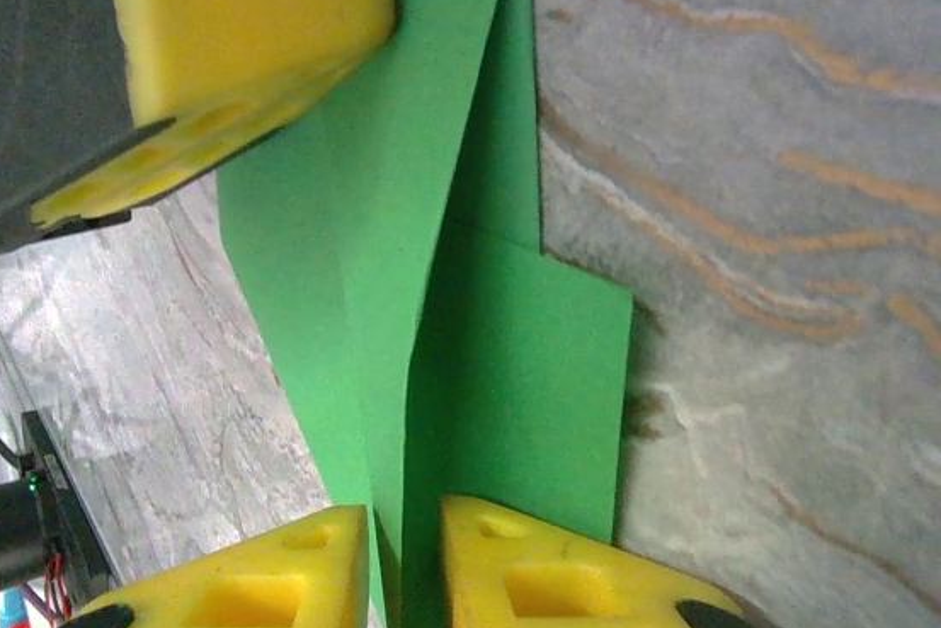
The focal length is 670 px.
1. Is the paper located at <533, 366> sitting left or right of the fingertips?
right
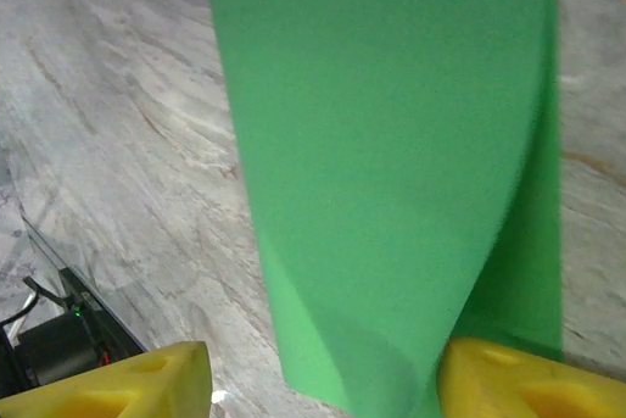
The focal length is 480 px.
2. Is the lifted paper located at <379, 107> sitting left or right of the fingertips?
right
